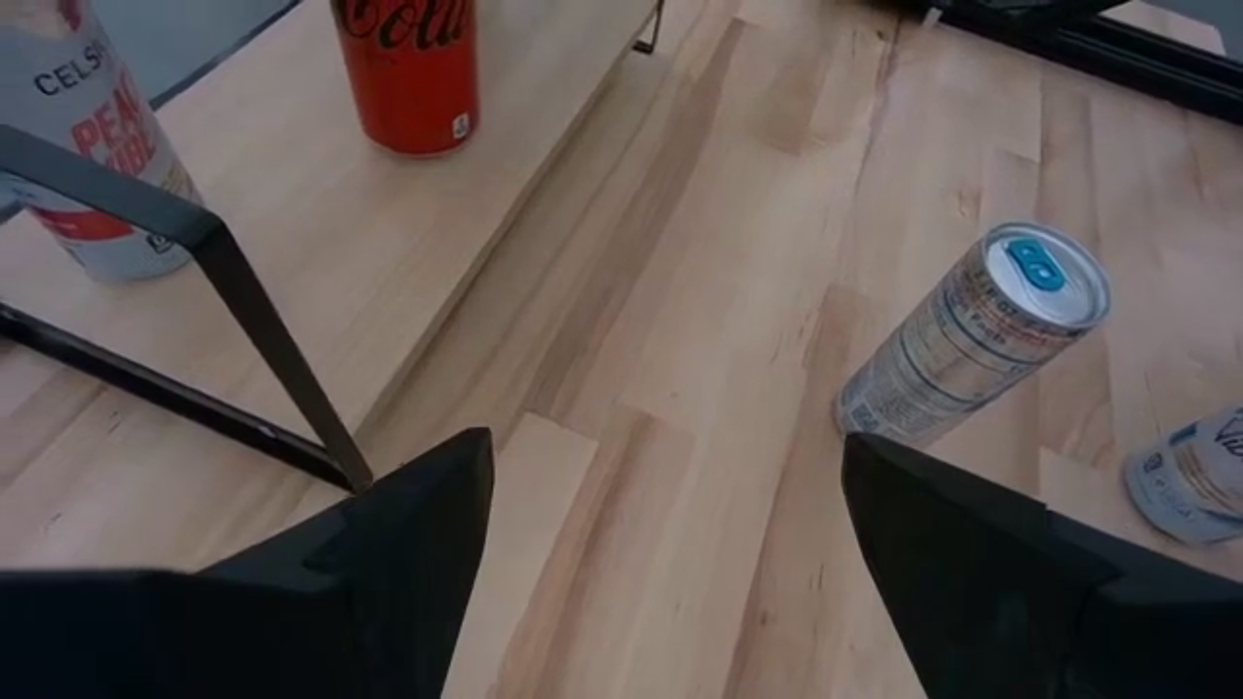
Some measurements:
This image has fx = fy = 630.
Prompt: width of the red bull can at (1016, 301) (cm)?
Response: Around 5.1 cm

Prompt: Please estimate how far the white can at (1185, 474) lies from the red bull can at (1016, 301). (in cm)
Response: Around 18.6 cm

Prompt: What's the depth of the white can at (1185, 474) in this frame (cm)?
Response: Around 32.2 cm

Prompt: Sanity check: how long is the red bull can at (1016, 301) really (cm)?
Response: Around 13.6 cm

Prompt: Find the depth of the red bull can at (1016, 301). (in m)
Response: Around 0.235 m

